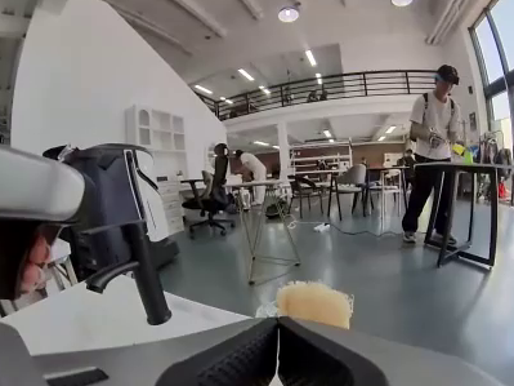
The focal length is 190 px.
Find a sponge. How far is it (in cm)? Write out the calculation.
Location: (313, 301)
Edges: (277, 294), (352, 309)
Span in the image = sqrt((352 - 277)**2 + (309 - 294)**2) = 76 px
Real span ~ 7.1 cm
Depth = focal length * real span / span in the image = 190 * 7.1 / 76 = 17.8 cm
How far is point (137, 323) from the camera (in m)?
0.283
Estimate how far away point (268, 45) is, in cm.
507.9
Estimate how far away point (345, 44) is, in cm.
456.8
